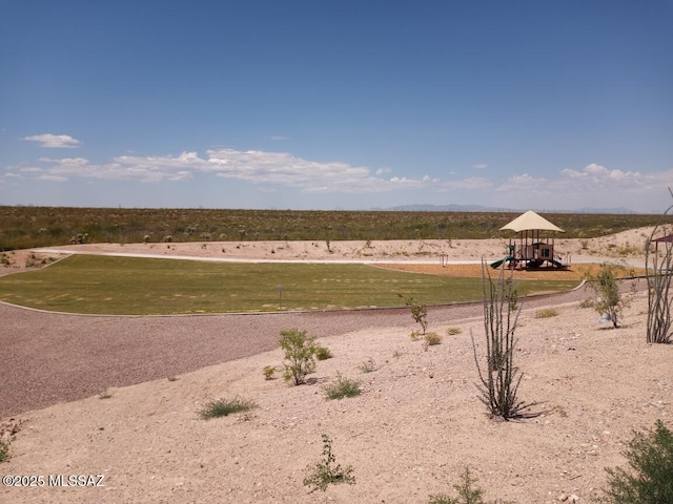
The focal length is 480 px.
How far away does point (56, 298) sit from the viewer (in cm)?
2178

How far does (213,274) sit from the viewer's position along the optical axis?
28.7 meters

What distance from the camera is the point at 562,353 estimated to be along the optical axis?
9.45 meters

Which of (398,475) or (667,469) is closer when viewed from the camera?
(667,469)

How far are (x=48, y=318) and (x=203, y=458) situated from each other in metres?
13.9

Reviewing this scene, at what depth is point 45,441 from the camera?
8.64 metres

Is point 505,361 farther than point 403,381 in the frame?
No

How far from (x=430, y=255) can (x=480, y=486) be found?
36.5 metres

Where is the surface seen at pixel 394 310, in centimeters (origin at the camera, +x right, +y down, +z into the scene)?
(234, 234, 1928)

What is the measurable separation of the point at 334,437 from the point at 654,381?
5074mm

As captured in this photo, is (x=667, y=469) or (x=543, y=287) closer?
(x=667, y=469)

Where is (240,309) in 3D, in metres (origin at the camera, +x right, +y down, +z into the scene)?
(-3.92, 2.33, 19.55)

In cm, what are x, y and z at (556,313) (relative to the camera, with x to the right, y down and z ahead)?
(686, 192, 1495)

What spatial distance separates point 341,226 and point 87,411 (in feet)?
179

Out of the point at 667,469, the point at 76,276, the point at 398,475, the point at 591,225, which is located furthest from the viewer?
the point at 591,225

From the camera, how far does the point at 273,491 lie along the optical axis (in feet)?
19.7

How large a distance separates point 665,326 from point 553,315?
5732 mm

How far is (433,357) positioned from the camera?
36.1 feet

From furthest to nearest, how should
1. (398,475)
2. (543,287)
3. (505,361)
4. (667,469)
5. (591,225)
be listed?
(591,225), (543,287), (505,361), (398,475), (667,469)

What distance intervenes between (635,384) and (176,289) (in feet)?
68.3

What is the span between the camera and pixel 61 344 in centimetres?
1484

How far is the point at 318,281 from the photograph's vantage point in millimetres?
26031

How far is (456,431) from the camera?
694 cm
